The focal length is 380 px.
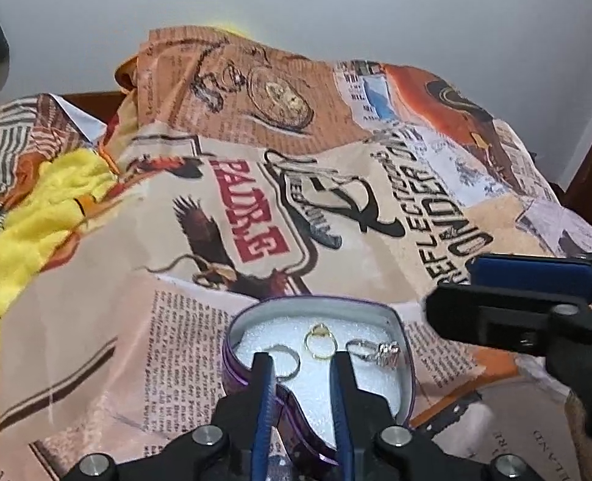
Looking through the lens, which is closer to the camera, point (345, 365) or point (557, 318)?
point (557, 318)

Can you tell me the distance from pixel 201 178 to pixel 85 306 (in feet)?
0.47

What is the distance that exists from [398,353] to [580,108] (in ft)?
7.57

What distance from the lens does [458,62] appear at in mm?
1435

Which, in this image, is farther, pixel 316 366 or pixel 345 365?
pixel 316 366

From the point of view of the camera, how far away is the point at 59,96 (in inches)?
28.90

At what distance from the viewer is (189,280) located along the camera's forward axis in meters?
0.23

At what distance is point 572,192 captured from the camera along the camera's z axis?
1.87 meters

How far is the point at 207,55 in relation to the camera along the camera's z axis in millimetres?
532

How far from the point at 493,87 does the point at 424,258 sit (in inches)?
66.07

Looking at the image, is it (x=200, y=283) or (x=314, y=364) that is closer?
(x=314, y=364)

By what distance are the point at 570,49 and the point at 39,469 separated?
229.1 centimetres

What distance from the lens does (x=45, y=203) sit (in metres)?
0.34

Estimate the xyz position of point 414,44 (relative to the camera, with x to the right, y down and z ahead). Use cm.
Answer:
(49.0, -83.4, 137.2)

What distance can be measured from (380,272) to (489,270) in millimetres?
144

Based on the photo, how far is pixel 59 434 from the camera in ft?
0.52

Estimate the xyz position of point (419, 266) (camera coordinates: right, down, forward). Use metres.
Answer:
(0.101, 0.020, 0.295)

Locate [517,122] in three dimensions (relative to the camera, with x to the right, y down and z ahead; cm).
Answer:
(116.8, -65.2, 168.2)

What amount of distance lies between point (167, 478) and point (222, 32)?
0.73 meters

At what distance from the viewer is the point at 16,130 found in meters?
0.68

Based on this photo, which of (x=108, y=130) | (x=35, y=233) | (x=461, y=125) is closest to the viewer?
(x=35, y=233)

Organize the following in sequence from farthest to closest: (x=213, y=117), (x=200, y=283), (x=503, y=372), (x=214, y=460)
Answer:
1. (x=213, y=117)
2. (x=200, y=283)
3. (x=503, y=372)
4. (x=214, y=460)

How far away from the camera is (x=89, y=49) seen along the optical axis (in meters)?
1.17
